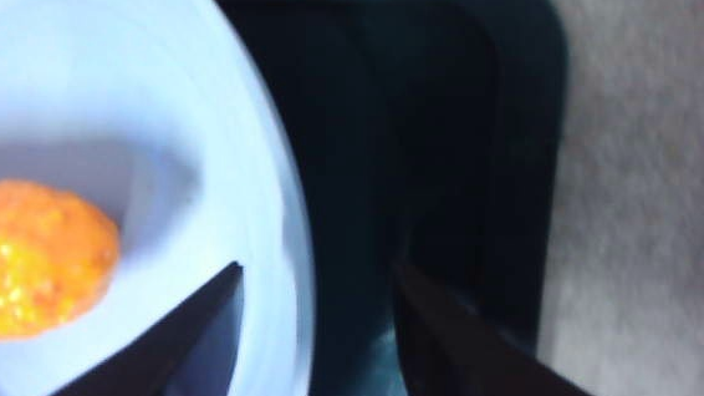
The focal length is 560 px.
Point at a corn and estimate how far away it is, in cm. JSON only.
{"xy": [11, 258], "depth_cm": 13.7}
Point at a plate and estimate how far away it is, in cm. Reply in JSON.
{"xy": [77, 65], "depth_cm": 17.0}
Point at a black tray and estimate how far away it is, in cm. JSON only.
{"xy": [412, 67], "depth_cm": 12.9}
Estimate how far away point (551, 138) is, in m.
0.118
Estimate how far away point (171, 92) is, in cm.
15.3
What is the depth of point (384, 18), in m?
0.130
